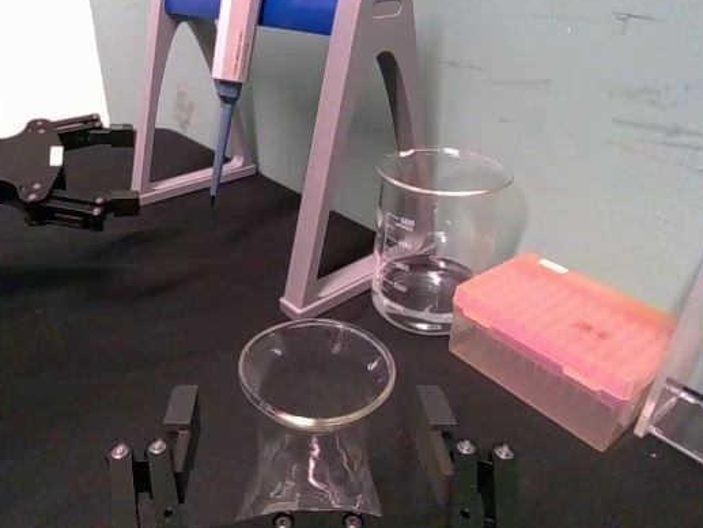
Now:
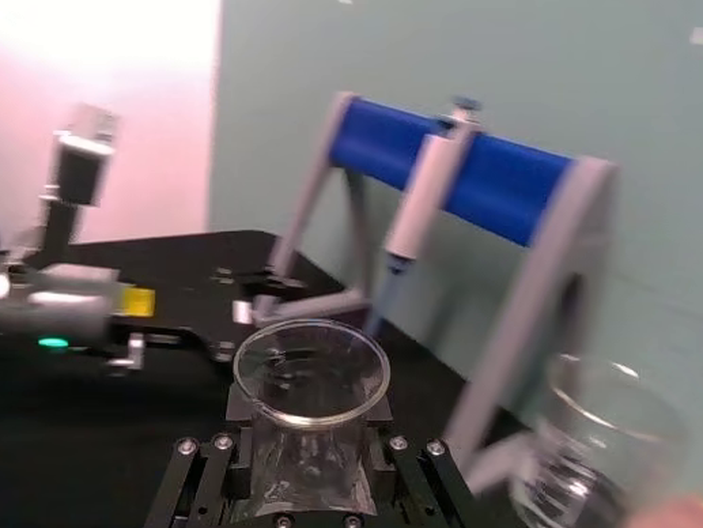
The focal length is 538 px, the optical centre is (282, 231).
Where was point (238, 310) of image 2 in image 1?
[53, 155]
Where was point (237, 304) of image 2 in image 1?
[52, 149]
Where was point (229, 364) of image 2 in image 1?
[40, 204]
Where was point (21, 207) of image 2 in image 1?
out of view
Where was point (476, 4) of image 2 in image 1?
out of view
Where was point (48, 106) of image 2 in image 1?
out of view
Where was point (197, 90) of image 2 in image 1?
out of view
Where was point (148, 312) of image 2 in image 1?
out of view
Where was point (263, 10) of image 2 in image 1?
out of view
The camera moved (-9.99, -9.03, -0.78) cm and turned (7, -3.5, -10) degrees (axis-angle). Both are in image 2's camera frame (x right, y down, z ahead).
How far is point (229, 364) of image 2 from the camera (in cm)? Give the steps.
Match in image 1: (40, 204)
Lens distortion: small
Corrected for the turn = (40, 204) rotated by (-7, 3.5, 10) degrees = (82, 232)
Shift in x = 82 - 229 = -147 px
Pixels from centre = 82 - 282 = -200 px
Depth = (focal length * move right - pixels from centre * move ahead) / shift = (538 * (-9.99) - (-200) * (-0.78)) / (-147) = (-5374.62 - 156) / (-147) = -5530.62 / (-147) = 37.6 cm
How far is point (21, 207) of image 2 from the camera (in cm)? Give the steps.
Match in image 1: out of view, so can't triangulate
Depth: about 98.0 cm
